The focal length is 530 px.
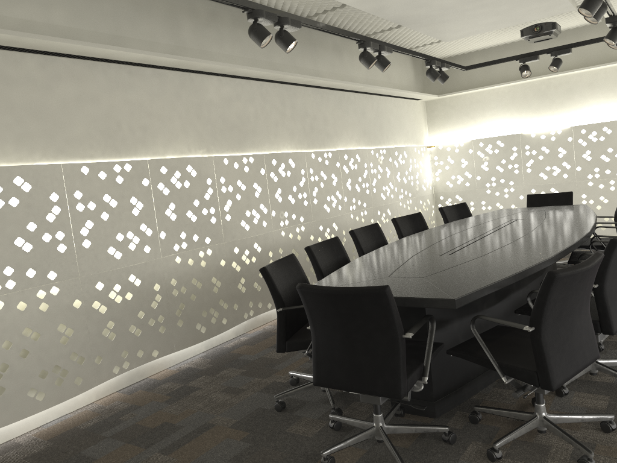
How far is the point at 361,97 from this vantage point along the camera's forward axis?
5949mm

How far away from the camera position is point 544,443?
7.13ft

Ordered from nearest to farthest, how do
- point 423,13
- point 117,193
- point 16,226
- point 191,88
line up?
point 16,226 → point 117,193 → point 423,13 → point 191,88

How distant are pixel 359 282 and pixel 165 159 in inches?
69.0

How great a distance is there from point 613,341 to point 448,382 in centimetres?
132

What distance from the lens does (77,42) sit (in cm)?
287

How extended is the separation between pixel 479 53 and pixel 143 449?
6.28 m

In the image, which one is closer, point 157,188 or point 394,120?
point 157,188

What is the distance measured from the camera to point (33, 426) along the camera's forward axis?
289 centimetres

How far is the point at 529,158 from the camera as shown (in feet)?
21.7

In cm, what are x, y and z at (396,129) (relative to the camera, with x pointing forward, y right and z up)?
(666, 110, 127)

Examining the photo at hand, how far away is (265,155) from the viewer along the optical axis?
14.6ft

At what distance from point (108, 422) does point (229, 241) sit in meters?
1.60

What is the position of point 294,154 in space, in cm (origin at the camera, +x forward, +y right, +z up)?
(477, -12, 69)

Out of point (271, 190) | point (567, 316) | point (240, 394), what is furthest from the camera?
point (271, 190)

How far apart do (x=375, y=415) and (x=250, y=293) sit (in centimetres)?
216

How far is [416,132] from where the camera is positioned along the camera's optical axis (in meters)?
7.15

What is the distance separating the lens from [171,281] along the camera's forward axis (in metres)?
3.69

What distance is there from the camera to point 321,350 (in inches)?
87.1

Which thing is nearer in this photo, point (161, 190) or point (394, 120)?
point (161, 190)

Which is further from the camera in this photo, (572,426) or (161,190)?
(161,190)

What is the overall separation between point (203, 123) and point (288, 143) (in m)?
1.05

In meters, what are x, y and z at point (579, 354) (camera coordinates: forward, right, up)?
(2.07, 1.05, -0.47)
